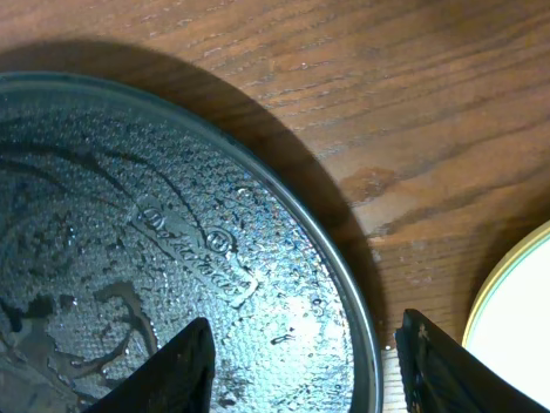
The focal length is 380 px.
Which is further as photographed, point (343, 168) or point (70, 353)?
point (70, 353)

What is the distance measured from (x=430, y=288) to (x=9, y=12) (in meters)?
0.28

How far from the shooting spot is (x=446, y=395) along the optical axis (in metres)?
0.07

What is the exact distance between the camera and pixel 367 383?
0.22 metres

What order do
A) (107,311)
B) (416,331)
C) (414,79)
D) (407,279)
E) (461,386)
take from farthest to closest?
(107,311) > (407,279) > (414,79) > (416,331) > (461,386)

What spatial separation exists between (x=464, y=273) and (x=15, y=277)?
0.28 metres

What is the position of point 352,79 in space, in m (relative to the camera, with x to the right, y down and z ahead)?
(0.038, -0.063, 0.185)

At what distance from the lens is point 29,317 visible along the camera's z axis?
0.893 feet

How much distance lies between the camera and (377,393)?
0.22 meters

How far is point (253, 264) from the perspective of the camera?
8.76 inches

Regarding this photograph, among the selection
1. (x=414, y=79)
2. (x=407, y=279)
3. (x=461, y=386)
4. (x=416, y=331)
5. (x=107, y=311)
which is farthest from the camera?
(x=107, y=311)

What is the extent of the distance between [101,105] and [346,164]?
134 millimetres

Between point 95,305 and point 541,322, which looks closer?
point 541,322

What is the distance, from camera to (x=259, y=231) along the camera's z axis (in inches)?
8.47

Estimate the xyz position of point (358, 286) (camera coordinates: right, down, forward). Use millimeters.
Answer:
(45, 43, 201)

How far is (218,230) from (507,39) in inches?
6.84

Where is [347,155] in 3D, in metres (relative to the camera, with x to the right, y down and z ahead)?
(0.038, -0.027, 0.197)

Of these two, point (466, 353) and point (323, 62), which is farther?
point (323, 62)

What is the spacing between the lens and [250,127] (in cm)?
20.3

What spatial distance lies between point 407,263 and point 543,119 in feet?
0.32

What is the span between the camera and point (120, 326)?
25.9 cm

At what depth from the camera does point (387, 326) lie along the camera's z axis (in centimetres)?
22.1
